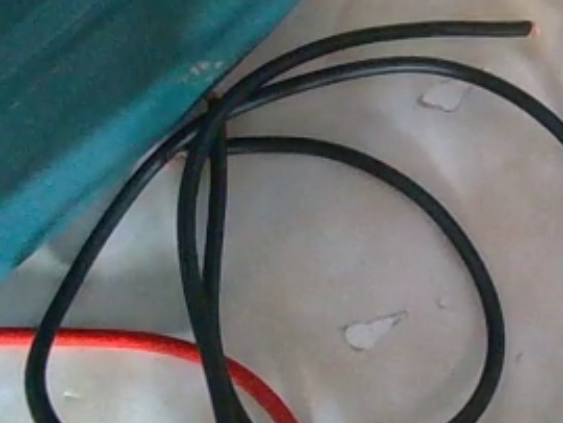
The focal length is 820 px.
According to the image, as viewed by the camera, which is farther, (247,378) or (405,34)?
(405,34)

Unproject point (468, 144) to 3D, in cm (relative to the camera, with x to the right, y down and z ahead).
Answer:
(3.7, -1.3, 16.1)

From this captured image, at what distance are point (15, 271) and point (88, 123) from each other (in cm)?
4.3

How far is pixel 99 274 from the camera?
0.157 meters

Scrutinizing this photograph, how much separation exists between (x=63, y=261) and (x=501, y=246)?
8.2 centimetres

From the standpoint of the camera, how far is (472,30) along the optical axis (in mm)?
168

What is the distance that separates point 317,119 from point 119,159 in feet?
0.133

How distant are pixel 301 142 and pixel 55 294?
2.10 inches

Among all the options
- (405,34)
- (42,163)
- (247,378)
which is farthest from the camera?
(405,34)

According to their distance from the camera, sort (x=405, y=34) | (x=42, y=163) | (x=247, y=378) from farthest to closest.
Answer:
(x=405, y=34) → (x=247, y=378) → (x=42, y=163)

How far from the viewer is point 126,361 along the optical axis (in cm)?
15.1

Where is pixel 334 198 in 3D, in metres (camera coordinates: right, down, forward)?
(0.011, -0.002, 0.159)

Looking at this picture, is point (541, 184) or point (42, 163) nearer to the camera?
point (42, 163)

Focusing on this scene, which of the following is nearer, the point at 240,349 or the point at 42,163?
the point at 42,163

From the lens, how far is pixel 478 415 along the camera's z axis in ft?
0.463

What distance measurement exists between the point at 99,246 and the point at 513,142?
83 millimetres

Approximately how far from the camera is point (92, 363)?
5.94 inches

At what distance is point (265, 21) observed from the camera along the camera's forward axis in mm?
158

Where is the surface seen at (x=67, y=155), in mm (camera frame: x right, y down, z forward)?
(-33, -9, 132)

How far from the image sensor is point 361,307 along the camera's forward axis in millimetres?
151

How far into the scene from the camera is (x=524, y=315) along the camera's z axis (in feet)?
0.486

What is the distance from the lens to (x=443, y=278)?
15.2 centimetres
